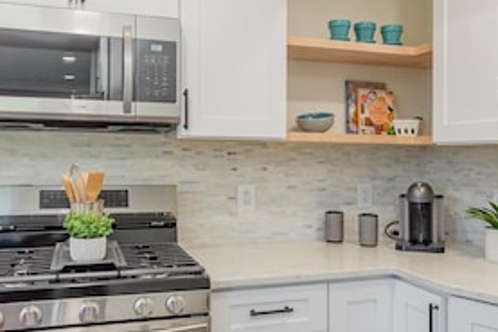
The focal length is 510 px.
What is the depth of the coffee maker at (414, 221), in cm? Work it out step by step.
Edges: (416, 181), (416, 251)
Real size ≈ 32.2 cm
Size in the image = 251 - 181 = 70 px
Depth = focal length * real size / size in the image = 510 * 32.2 / 70 = 234.6 cm
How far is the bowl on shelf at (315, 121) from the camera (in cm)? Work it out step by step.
Edges: (295, 122), (334, 122)
Real size ≈ 18.1 cm
Size in the image = 334 - 295 = 39 px
Depth = focal length * real size / size in the image = 510 * 18.1 / 39 = 236.7 cm
